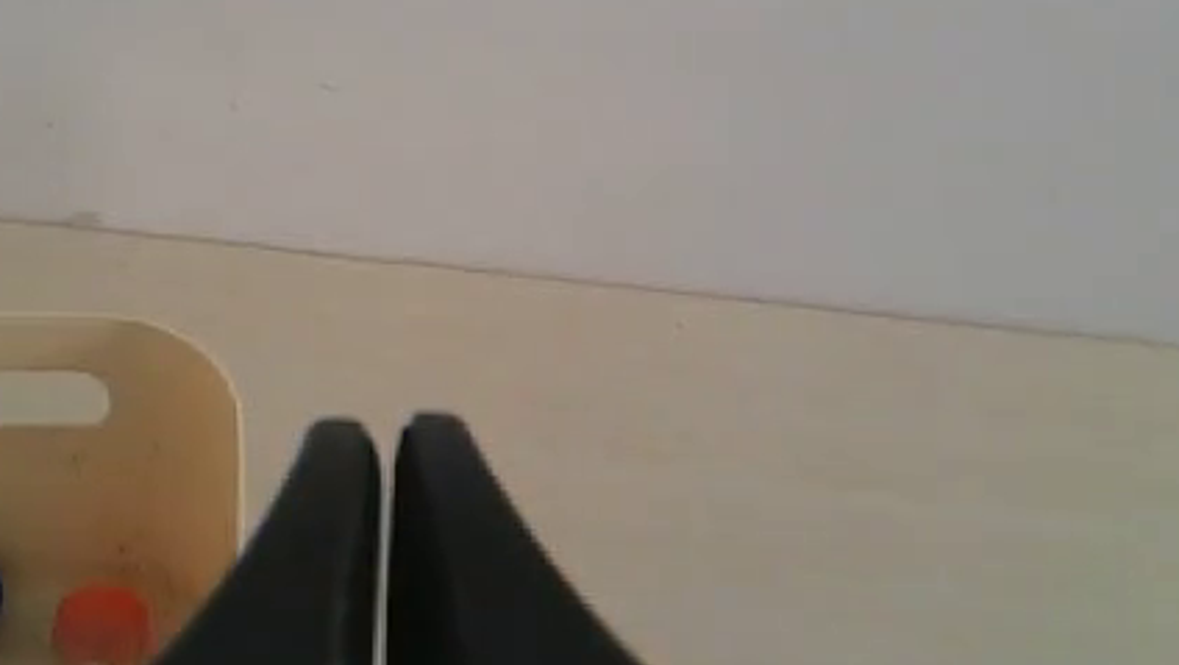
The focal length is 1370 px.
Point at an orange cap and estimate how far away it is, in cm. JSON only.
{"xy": [104, 619], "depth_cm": 51.8}
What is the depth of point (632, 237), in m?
0.680
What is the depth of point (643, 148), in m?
0.644
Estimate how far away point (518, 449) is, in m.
0.614
